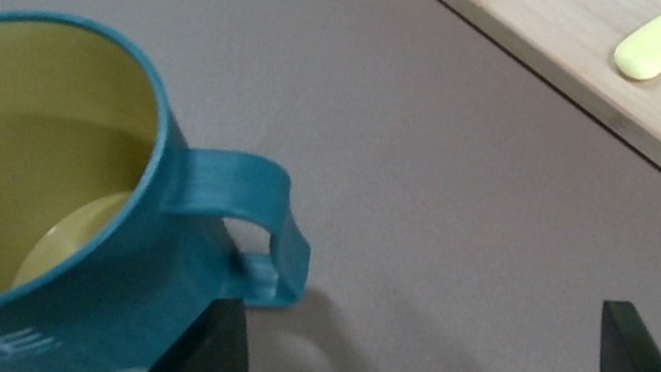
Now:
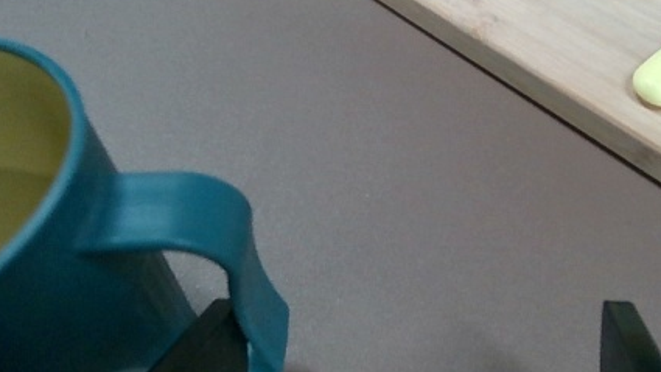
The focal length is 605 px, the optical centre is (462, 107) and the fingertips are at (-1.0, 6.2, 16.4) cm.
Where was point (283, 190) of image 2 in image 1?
[305, 132]
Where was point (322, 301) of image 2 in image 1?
[337, 227]
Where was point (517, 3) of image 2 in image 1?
out of view
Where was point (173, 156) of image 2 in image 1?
[210, 96]
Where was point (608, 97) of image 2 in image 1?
[592, 67]
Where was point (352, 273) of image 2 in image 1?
[362, 206]
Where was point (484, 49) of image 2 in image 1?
[486, 16]
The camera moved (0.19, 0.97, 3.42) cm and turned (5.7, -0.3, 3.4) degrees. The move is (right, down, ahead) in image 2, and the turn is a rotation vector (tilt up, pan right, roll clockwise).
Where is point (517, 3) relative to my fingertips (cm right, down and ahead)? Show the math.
Same point in image 1: out of view, so can't triangulate
Estimated depth ≈ 27.3 cm
Right of the camera = (x - centre x) × depth / focal length = (517 - 462) × 27.3 / 605 = 2.5 cm
Down from the camera = (y - centre y) × depth / focal length = (3 - 107) × 27.3 / 605 = -4.7 cm
Offset = (right, down, depth) - fingertips = (2.5, -4.7, 27.3) - (-1.0, 6.2, 16.4) = (3.5, -10.9, 10.9) cm
Between the fingers? no
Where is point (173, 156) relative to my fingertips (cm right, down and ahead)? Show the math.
Same point in image 1: (210, 96)
Lens distortion: small
Corrected for the turn = (210, 96) rotated by (-5.7, 0.3, -3.4) degrees = (214, 171)
Disparity in x = 214 - 173 = 41 px
Pixels from centre = 214 - 462 = -248 px
Depth = (focal length × move right - pixels from centre × move ahead) / disparity = (605 × 0.19 - (-248) × 3.42) / 41 = (114.95 - (-848.16)) / 41 = 963.11 / 41 = 23.5 cm
Right of the camera = (x - centre x) × depth / focal length = (173 - 462) × 23.5 / 605 = -11.2 cm
Down from the camera = (y - centre y) × depth / focal length = (156 - 107) × 23.5 / 605 = 1.9 cm
Offset = (right, down, depth) - fingertips = (-11.2, 1.9, 23.5) - (-1.0, 6.2, 16.4) = (-10.2, -4.3, 7.1) cm
Between the fingers? no
